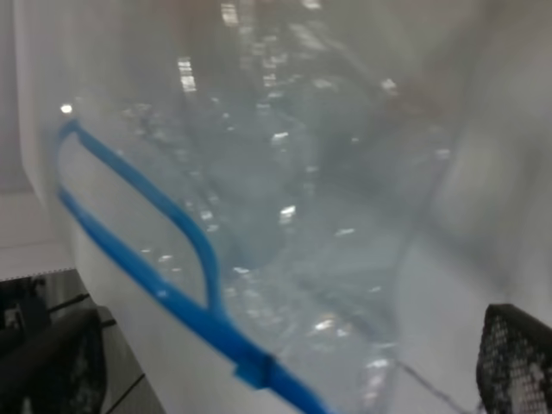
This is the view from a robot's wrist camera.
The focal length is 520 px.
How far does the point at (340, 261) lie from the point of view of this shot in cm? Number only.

21.4

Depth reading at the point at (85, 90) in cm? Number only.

50.1

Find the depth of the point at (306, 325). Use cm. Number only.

23.7

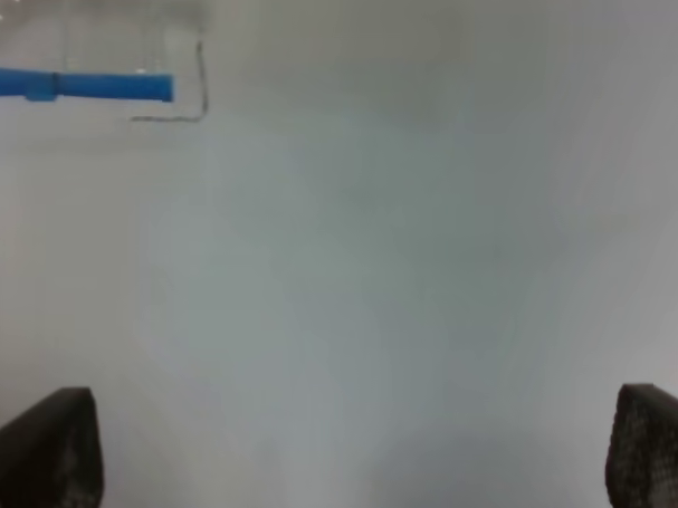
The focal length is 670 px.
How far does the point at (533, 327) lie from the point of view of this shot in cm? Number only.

28.2

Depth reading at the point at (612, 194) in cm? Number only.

27.5

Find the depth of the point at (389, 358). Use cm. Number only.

29.6

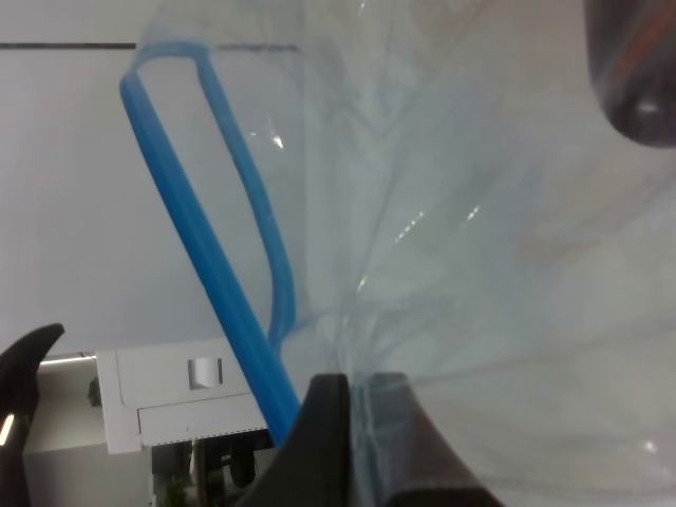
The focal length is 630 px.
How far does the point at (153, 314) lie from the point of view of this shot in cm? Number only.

97.0

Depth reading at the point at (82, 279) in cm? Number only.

91.7

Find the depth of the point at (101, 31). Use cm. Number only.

77.7

